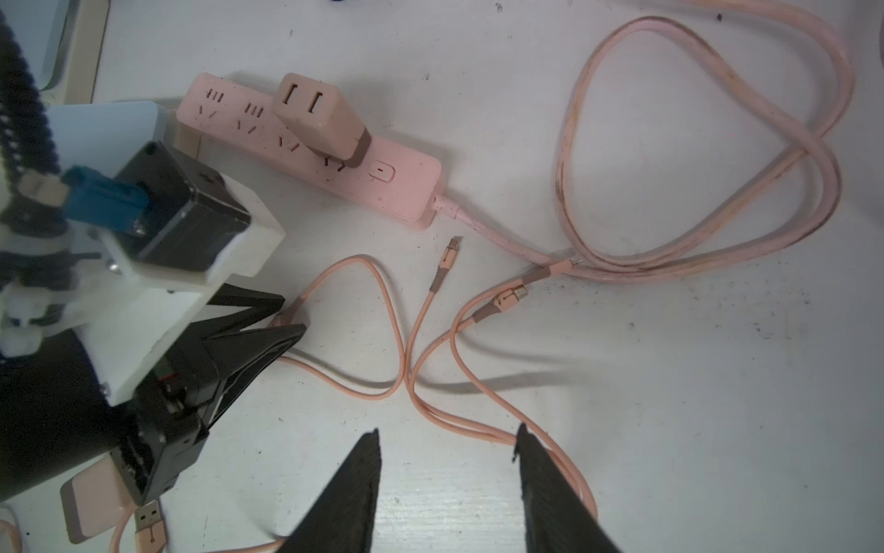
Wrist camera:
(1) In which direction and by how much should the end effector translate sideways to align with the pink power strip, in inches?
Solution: 1.7 in left
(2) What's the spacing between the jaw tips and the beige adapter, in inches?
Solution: 6.6 in
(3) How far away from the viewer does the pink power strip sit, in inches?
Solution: 8.2 in
